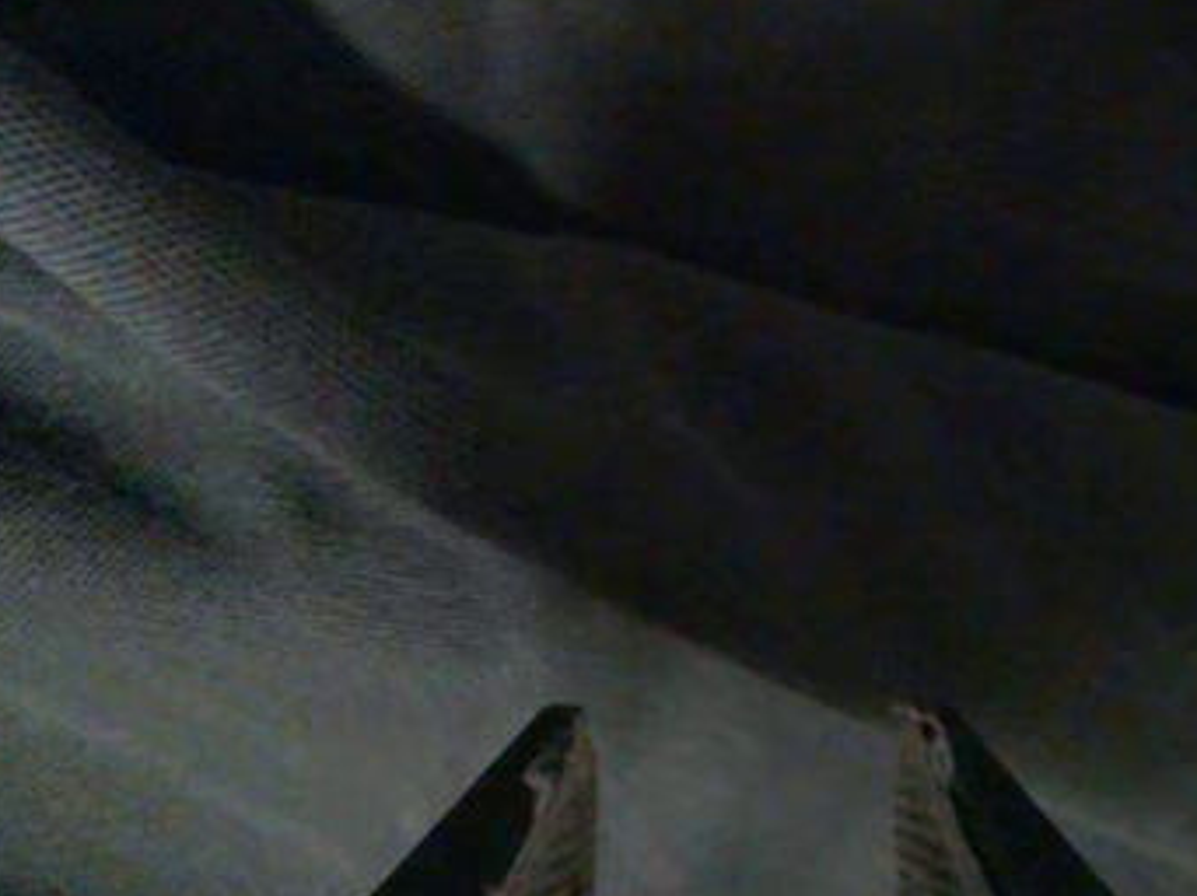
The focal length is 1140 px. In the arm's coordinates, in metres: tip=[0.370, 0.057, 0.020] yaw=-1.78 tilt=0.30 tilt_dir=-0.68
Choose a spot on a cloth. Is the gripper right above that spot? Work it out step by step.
Cloth: at (715, 246)
Where the gripper would land: (710, 651)
Gap right in the picture ≈ 0.000 m
Gap up in the picture ≈ 0.044 m
Picture right, in the arm's axes = (cos(yaw), sin(yaw)) = (cos(-1.78), sin(-1.78)) = (-0.208, -0.978)
Picture up, in the arm's axes = (-sin(yaw), cos(yaw)) = (0.978, -0.208)
Move = gap right * picture right + gap up * picture up = 0.000 * (-0.208, -0.978) + 0.044 * (0.978, -0.208) = (0.043, -0.009) m
New position = tip + move = (0.370, 0.057) + (0.043, -0.009) = (0.413, 0.048) m
Distance to move = sqrt(0.043^2 + (-0.009)^2) = 0.044 m
Lined up (within 0.02 m)? 0.044 >= 0.02, so no
